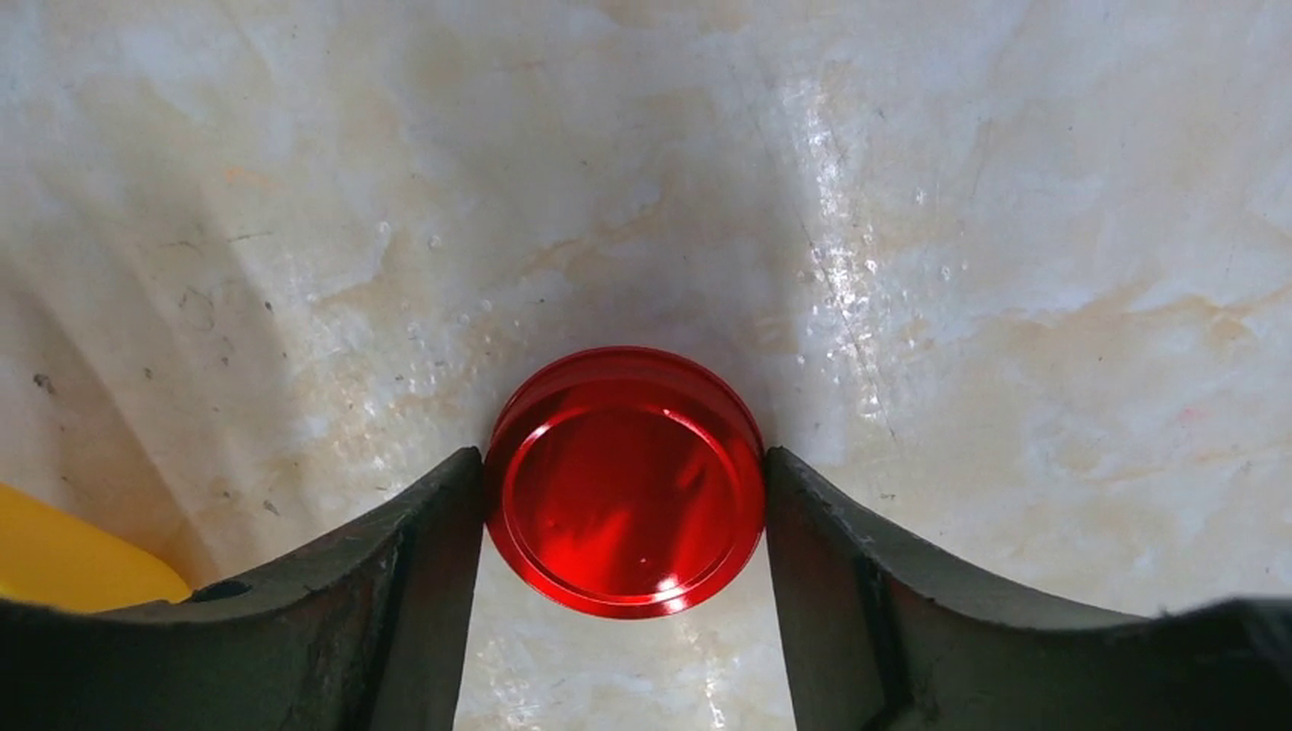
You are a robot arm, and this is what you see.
Prompt: The red lid — depth? Use mm.
Response: 133

Prompt: How much is the width of the red lid? Use mm.
Response: 57

Prompt: depth of the yellow scoop
Use mm.
Response: 128

